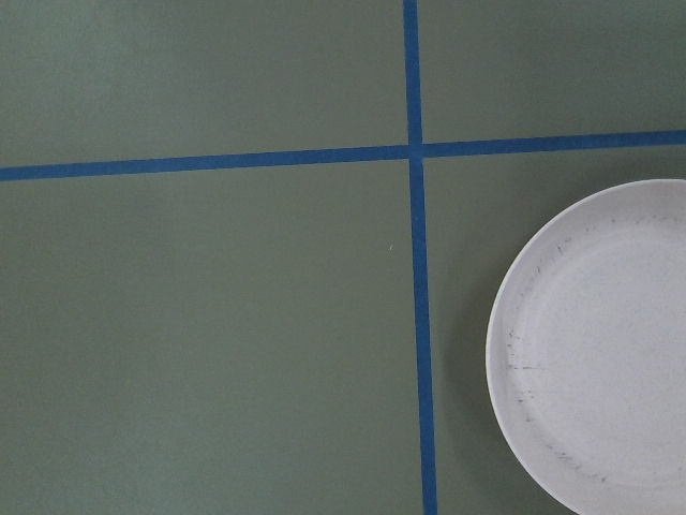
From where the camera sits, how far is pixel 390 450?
0.35 m

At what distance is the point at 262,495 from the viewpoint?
360 millimetres

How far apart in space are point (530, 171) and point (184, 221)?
0.817ft

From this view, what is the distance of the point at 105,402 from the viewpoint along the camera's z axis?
36.7 centimetres

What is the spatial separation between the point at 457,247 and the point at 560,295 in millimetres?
77

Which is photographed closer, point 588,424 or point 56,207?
point 588,424

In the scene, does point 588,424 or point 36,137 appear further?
point 36,137

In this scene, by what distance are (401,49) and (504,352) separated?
22.2 cm

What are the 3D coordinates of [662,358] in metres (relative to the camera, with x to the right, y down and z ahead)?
(0.218, 0.067, 0.339)

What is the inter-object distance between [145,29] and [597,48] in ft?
1.06

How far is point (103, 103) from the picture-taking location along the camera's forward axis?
1.207ft

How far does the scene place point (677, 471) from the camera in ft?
1.09

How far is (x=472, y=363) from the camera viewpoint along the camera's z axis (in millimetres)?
354

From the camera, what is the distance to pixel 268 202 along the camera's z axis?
14.16 inches

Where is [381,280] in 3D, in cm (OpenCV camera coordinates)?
(2.7, 1.4, 35.5)

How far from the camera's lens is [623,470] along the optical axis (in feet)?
1.10

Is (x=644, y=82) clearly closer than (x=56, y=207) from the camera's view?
Yes

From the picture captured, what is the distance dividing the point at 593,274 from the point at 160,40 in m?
0.35

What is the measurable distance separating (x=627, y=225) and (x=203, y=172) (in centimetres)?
29.7

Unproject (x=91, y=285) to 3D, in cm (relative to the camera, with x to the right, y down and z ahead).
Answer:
(-18.6, 1.9, 36.8)

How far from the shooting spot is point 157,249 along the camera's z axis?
1.197 feet
